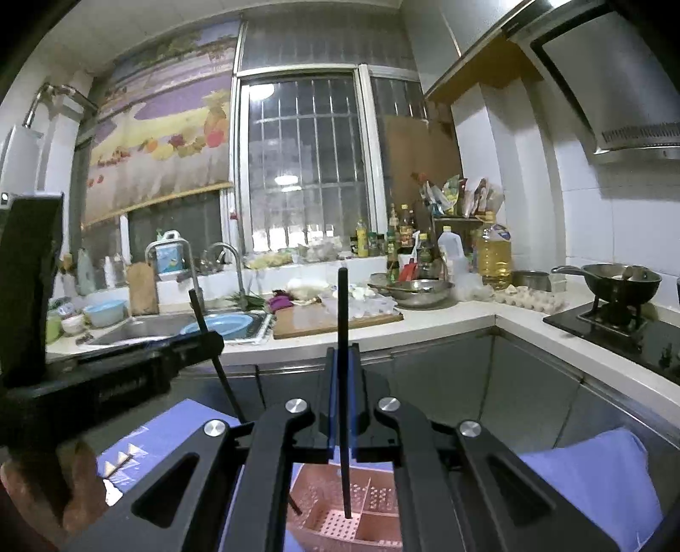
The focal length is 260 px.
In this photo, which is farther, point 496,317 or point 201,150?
point 201,150

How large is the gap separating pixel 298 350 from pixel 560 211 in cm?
119.0

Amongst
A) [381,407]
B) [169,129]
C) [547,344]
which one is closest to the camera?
[381,407]

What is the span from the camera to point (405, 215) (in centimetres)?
123.5

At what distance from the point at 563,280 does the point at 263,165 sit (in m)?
1.592

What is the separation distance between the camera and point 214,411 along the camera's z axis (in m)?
0.544

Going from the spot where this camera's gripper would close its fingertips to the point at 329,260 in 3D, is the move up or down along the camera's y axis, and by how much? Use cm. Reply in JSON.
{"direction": "up", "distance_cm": 17.5}

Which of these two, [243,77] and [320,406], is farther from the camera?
[243,77]

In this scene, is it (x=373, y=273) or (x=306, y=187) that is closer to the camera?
(x=373, y=273)

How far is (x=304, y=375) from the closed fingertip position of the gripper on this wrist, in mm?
602

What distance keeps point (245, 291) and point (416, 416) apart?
1.050 m

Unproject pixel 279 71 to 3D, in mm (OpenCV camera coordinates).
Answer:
(-362, -1240, 1062)

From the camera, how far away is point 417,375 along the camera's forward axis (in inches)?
29.43

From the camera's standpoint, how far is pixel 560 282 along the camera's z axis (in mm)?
849

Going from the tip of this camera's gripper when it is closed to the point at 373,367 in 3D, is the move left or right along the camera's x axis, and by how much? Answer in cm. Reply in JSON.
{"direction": "right", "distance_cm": 8.6}

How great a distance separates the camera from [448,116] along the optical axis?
4.009ft

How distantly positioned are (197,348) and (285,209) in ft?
4.230

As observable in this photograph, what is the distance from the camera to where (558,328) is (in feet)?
1.763

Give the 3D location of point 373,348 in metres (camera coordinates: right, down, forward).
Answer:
(0.083, 0.159, 0.699)

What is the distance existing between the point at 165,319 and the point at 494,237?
144.0cm

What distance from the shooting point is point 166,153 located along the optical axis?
100.9 cm

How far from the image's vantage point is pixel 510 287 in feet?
2.874

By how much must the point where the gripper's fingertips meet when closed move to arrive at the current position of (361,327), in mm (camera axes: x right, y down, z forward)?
(53, 72, 631)

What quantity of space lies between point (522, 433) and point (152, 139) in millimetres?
2100

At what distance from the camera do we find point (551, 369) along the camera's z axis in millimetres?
501

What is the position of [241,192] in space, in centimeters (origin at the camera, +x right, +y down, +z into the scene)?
(-51.4, -49.8, 118.6)

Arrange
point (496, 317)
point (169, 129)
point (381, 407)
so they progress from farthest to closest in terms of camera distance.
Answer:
point (169, 129)
point (496, 317)
point (381, 407)
